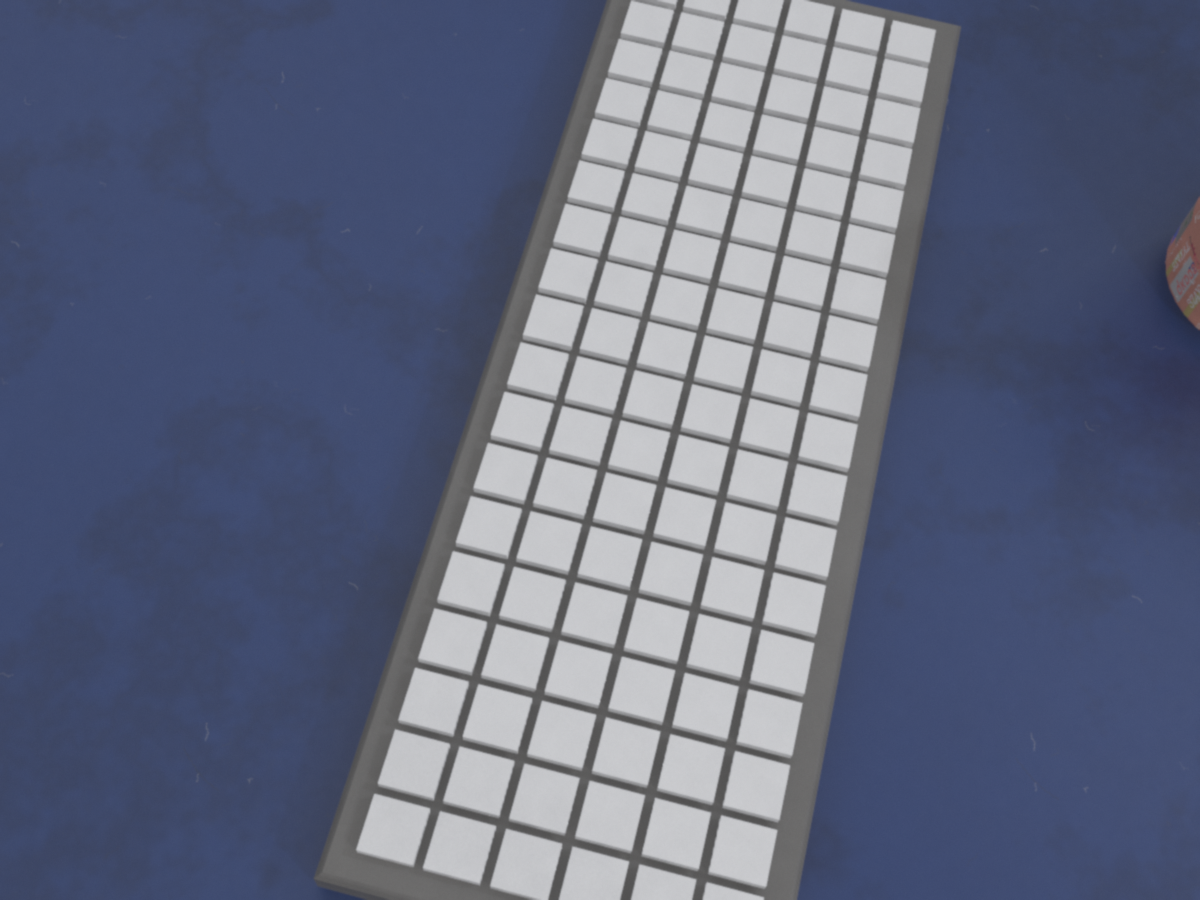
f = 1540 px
How far is pixel 511,4 from me, looking through this camera, in inches?
Answer: 23.0 inches
Which one is more distant from the lens: pixel 517,751 or pixel 461,150?
Answer: Pixel 461,150
Does pixel 83,280 lie beyond 10 inches of the camera? Reply YES or NO.
Answer: YES
Tell me the distance from the viewpoint to the keyboard at 662,474. Give it in inches.
Answer: 19.0 inches
Distance of pixel 872,113 from the lens, in inches?
Answer: 21.7 inches
What distance separates pixel 971,67 from the camera, in inches?
Answer: 22.9 inches
